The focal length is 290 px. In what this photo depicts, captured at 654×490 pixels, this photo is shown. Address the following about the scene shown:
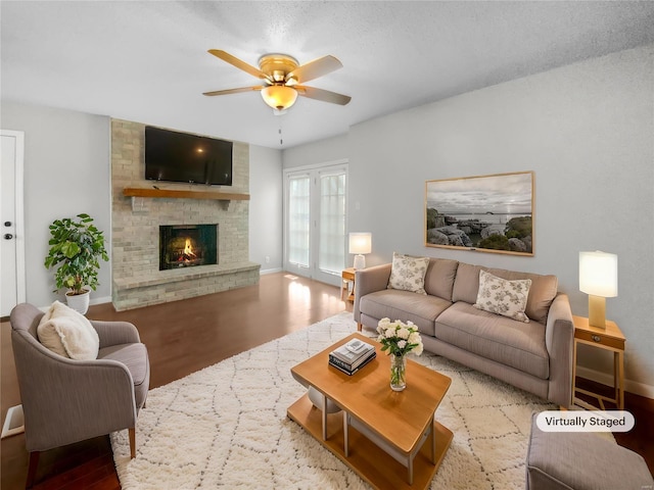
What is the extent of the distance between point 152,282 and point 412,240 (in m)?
3.76

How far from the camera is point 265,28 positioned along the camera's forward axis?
209cm

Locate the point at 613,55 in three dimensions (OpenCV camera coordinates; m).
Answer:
(2.38, -1.57, 2.37)

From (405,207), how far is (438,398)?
2.72m

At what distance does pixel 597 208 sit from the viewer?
248 cm

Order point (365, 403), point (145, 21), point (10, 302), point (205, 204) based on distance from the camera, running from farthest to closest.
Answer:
point (205, 204), point (10, 302), point (145, 21), point (365, 403)

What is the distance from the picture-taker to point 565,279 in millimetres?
2678

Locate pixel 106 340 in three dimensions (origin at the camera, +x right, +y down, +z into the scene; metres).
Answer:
(-1.56, 0.68, 2.03)

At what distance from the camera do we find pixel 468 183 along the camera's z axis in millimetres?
3262

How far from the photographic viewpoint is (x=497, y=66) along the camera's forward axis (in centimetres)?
264

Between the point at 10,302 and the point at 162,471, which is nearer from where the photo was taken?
the point at 162,471

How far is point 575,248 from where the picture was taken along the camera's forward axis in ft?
8.55

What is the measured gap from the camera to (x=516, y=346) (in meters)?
2.12

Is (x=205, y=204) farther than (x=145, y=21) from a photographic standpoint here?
Yes

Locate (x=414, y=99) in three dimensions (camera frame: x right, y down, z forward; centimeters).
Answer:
(105, -174, 342)

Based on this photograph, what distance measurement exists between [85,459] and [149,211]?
12.3ft

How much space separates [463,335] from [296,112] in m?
3.37

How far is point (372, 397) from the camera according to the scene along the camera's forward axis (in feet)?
5.22

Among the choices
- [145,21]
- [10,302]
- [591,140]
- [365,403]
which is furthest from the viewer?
[10,302]

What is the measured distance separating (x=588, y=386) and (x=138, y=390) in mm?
3405

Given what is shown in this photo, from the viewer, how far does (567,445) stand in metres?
1.22

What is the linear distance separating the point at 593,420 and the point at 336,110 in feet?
12.9

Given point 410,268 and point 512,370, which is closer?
point 512,370
